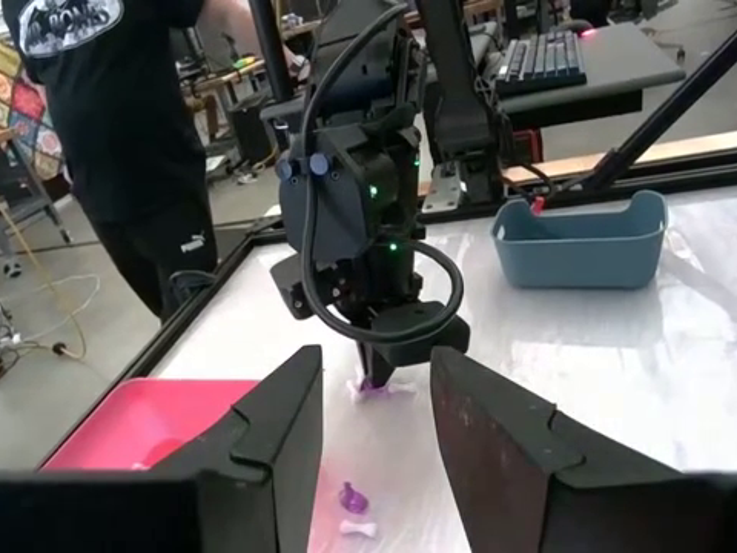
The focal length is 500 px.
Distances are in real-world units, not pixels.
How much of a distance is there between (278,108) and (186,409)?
819 millimetres

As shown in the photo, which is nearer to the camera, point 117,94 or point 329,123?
point 329,123

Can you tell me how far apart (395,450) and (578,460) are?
1.103 feet

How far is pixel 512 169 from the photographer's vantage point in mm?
765

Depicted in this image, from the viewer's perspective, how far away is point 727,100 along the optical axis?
3.11m

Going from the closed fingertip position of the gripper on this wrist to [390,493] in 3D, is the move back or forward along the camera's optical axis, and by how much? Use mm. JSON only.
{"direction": "forward", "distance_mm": 238}

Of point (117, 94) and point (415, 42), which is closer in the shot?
point (415, 42)

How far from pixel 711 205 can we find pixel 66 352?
8.883ft

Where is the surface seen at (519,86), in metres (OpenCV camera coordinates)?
(0.275, -0.348, 0.934)

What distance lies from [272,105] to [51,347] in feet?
7.15

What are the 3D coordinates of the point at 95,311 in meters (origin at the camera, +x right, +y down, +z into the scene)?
(-1.595, 0.202, 2.785)

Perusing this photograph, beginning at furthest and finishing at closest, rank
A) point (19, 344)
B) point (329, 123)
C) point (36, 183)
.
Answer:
point (36, 183) → point (19, 344) → point (329, 123)

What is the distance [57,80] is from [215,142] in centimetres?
406.8

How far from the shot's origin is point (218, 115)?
505.1cm

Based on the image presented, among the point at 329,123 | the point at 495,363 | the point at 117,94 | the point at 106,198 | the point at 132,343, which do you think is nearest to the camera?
the point at 329,123

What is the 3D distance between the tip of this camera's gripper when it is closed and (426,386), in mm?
336

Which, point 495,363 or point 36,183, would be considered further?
point 36,183

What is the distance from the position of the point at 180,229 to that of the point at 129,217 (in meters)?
0.12

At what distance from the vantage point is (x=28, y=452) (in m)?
1.82

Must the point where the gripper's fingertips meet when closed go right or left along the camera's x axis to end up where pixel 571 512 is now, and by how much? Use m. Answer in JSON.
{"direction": "right", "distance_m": 0.020}

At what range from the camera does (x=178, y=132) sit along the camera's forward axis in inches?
46.88

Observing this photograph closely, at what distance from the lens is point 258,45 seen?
42.45 inches

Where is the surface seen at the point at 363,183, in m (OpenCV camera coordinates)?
(-0.004, -0.054, 0.289)

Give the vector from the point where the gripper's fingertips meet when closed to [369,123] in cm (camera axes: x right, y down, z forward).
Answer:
(-0.2, -11.9, 21.3)

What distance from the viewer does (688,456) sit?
0.32m

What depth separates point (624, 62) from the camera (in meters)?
0.96

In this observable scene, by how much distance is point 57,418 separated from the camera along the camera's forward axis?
6.457 ft
